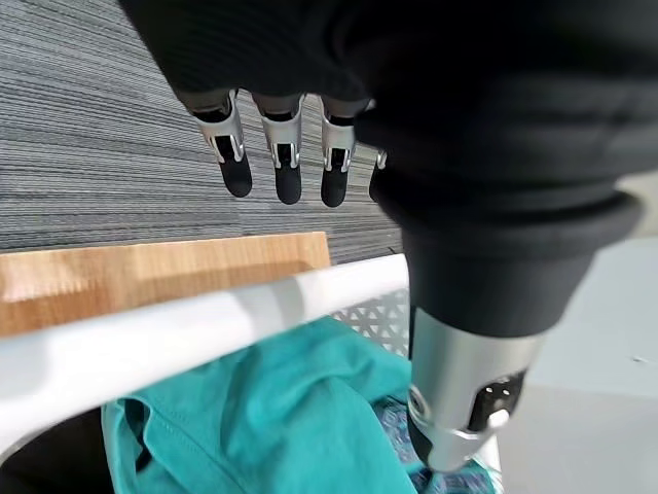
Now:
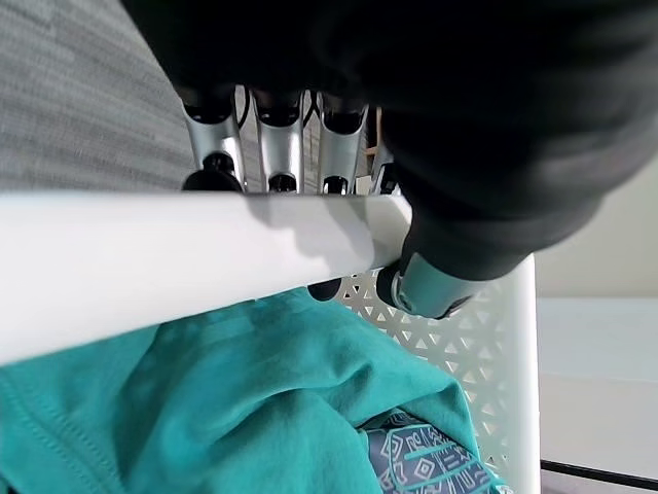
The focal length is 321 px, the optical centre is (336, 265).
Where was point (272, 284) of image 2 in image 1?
moved
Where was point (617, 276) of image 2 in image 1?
out of view
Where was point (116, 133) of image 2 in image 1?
[95, 98]
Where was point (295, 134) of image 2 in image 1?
moved
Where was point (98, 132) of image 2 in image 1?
[70, 100]
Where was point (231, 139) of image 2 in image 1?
moved
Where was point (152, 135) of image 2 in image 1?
[143, 95]
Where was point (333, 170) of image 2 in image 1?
moved
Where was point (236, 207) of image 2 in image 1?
moved
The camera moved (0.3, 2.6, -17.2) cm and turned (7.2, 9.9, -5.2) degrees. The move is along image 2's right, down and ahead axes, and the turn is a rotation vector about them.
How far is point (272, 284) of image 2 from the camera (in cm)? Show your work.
Same point in image 1: it moved, so can't triangulate
Estimated depth ≈ 8.9 cm
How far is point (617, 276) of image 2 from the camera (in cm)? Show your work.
Same point in image 1: out of view, so can't triangulate
Estimated depth ≈ 108.7 cm
